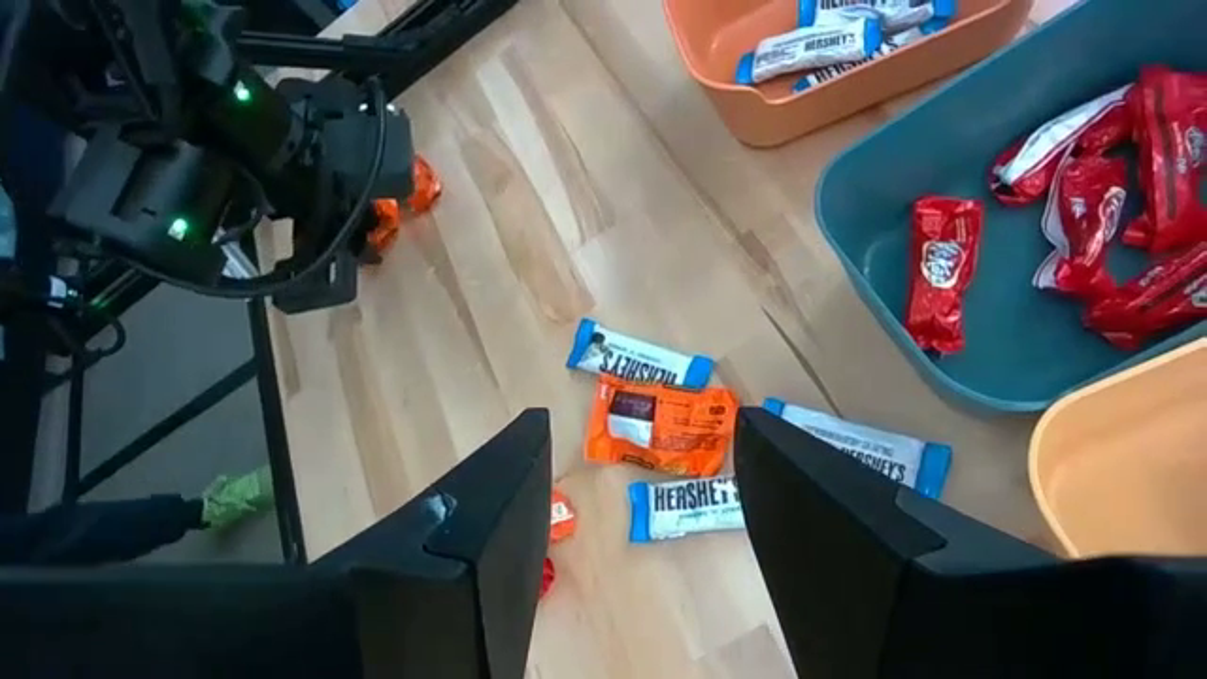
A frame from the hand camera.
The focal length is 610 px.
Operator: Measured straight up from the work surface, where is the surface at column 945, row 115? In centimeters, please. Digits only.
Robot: 6
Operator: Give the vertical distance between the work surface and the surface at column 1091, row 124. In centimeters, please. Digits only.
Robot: 3
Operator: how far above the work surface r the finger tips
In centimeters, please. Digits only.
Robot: 24
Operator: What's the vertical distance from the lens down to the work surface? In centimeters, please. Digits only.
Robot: 34
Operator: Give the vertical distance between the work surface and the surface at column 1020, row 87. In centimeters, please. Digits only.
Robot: 5
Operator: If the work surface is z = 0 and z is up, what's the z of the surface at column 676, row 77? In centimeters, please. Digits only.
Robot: 0
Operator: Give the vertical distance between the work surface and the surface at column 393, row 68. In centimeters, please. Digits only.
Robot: 2
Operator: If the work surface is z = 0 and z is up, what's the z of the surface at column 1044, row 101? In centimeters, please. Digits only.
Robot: 3
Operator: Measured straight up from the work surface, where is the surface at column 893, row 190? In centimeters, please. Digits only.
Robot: 3
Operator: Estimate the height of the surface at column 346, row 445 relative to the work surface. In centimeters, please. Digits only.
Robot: 0
